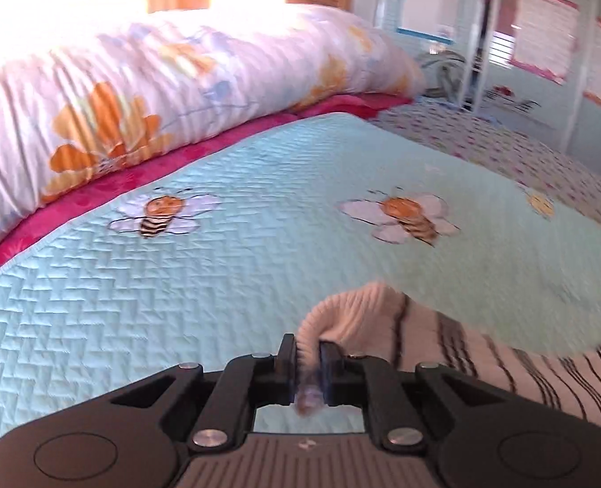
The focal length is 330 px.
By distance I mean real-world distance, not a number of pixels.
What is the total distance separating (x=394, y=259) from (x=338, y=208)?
10.8cm

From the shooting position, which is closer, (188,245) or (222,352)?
(222,352)

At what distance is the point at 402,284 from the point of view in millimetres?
320

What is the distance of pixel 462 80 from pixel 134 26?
2090 millimetres

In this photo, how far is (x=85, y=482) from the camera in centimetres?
3.9

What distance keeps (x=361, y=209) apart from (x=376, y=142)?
9.98 inches

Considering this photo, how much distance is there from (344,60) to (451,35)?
163.3 cm

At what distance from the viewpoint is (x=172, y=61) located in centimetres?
38.4

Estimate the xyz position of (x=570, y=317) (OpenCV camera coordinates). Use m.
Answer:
(0.325, 0.083, 0.292)

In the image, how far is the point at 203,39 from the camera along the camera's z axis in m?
0.434

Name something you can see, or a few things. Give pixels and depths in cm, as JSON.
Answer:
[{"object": "bed", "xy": [474, 256], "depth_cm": 37.0}, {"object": "rolled floral duvet", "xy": [133, 76], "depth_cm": 33.7}]

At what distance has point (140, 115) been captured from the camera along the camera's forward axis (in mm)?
357

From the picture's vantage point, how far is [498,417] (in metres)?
0.058

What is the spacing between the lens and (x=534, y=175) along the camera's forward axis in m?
0.664

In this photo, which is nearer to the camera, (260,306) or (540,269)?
(260,306)

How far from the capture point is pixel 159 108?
14.81 inches

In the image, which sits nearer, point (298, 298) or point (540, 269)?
point (298, 298)

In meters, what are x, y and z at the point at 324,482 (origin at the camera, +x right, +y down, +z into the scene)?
(0.004, 0.042, 0.047)
